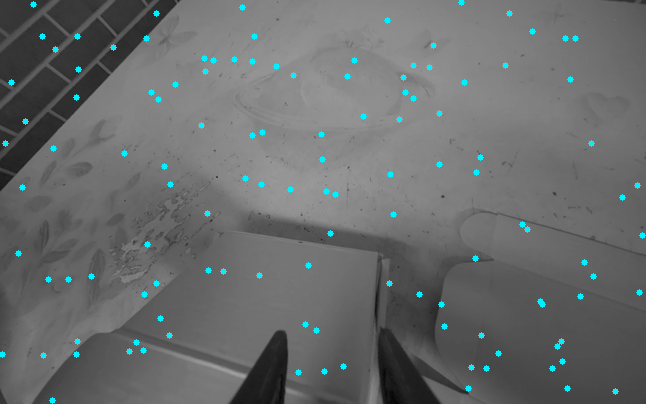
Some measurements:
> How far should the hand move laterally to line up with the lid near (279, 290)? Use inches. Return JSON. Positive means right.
{"right_in": -1.2}
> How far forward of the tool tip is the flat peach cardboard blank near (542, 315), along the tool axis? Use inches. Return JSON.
{"result_in": 2.5}
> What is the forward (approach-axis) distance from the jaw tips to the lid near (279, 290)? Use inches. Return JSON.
{"result_in": 2.1}
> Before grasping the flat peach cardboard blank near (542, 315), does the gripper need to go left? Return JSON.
{"result": false}
